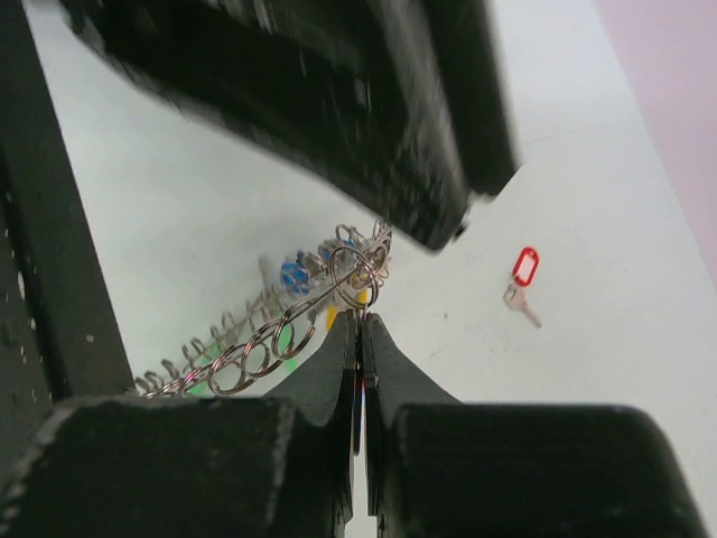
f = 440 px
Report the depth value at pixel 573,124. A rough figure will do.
~540 millimeters
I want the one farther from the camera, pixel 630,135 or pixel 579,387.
Pixel 630,135
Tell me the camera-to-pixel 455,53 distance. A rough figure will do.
~92 millimeters
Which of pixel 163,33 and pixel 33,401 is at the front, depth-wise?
Pixel 163,33
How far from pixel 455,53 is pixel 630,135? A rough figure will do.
~620 millimeters
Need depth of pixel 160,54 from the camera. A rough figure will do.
~91 millimeters
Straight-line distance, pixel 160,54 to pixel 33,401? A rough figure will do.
~251 millimeters
